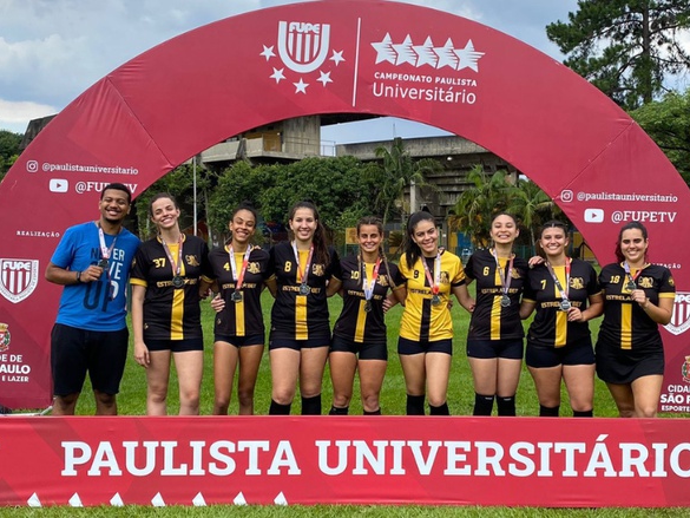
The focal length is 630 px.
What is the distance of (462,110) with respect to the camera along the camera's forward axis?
5.62 m

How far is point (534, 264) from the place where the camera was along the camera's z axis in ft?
15.0

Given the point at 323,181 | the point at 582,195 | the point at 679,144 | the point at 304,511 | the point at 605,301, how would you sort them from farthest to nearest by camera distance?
the point at 323,181 > the point at 679,144 > the point at 582,195 > the point at 605,301 > the point at 304,511

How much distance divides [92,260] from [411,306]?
2.25 metres

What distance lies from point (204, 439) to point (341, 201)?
28.8 metres

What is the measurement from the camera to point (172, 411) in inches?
245

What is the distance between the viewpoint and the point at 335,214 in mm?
31661

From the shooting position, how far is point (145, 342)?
172 inches

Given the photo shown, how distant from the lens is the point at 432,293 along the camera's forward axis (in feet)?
14.9

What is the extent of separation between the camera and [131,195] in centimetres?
492

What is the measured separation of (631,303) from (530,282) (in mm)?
689

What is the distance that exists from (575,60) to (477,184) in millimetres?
6998

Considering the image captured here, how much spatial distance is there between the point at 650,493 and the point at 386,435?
5.26 ft

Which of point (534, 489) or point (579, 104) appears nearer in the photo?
point (534, 489)

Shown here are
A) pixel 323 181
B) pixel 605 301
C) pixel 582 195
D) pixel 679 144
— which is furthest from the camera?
pixel 323 181

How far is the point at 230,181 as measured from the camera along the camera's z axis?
32677 millimetres

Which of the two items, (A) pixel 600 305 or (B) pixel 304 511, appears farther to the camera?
(A) pixel 600 305

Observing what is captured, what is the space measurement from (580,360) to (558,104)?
7.83ft

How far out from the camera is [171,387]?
718 centimetres

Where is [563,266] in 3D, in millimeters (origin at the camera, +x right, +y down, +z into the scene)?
(1576, 51, 4545)

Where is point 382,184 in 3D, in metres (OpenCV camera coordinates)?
(1.97, -3.87, 32.83)

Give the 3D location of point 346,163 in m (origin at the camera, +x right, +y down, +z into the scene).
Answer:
(0.07, -4.90, 32.34)

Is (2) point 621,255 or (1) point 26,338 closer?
(2) point 621,255
